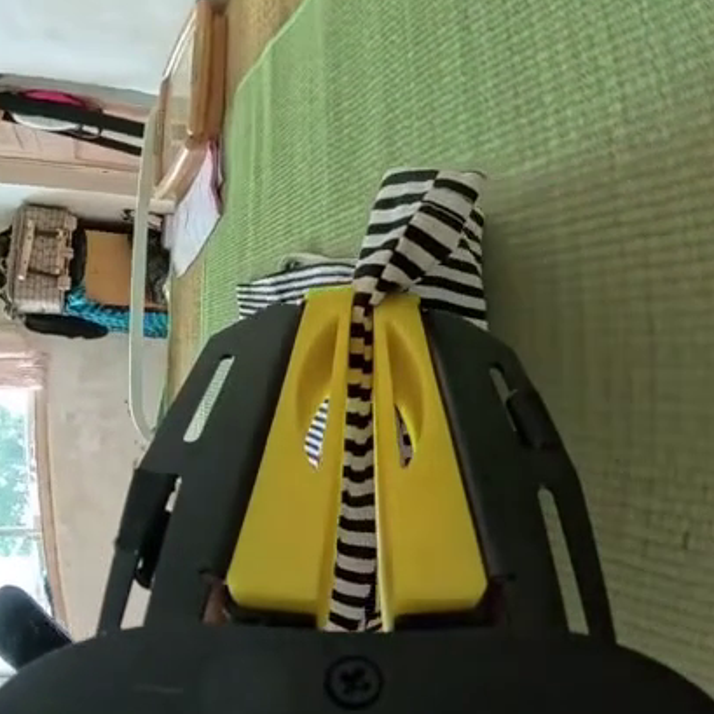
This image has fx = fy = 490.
Straight-line distance, the surface at (x=274, y=51) to the surface at (x=671, y=248): 70 cm.
In camera coordinates, the surface at (x=571, y=137) has a depth of 27 cm.
Of the surface at (x=274, y=51) and the surface at (x=678, y=98), the more distant from the viewpoint is the surface at (x=274, y=51).
Between the surface at (x=86, y=557) and the surface at (x=599, y=428), the greater distance from the camera belongs to the surface at (x=86, y=557).
The distance between the lens and the surface at (x=620, y=521) is 25 cm.
